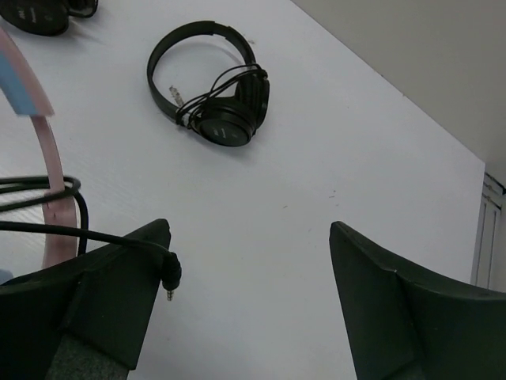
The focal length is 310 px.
estimated width of the headphones at pixel (x=229, y=120) = 6 inches.
camera range to the headphones at pixel (x=229, y=120) = 14 inches.
